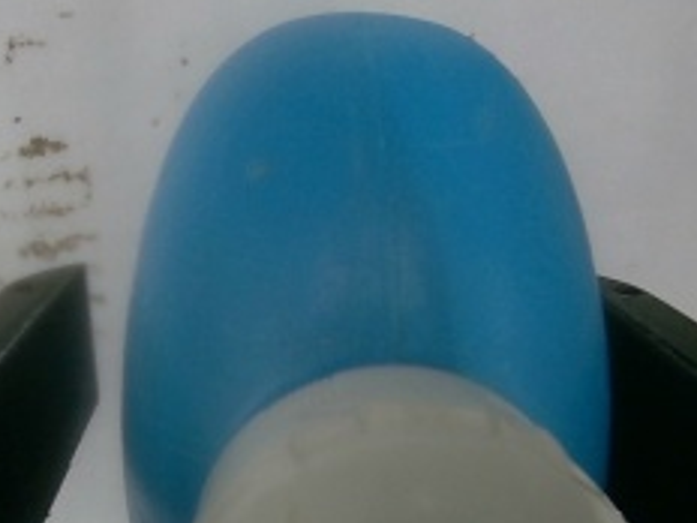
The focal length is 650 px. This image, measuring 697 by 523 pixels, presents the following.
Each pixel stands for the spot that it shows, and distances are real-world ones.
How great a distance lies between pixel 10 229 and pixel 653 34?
0.728 feet

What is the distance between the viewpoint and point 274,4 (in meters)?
0.211

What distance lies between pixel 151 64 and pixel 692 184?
0.184 m

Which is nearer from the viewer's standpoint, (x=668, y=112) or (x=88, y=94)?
(x=88, y=94)

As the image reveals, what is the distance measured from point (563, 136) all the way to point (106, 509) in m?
0.209

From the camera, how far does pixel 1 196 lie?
0.686ft

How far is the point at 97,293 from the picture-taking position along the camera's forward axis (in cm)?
21.8

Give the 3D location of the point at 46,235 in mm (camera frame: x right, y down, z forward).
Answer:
(-104, -9, 213)

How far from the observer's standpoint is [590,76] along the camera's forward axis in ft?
0.745

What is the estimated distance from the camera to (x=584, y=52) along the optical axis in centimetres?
22.6

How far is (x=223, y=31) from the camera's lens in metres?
0.210

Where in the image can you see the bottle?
(368,226)

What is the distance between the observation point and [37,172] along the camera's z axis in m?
0.210

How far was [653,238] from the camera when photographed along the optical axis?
9.40 inches

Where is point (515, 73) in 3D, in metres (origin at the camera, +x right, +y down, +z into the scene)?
(0.053, -0.061, 0.224)

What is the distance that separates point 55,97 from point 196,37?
0.051m
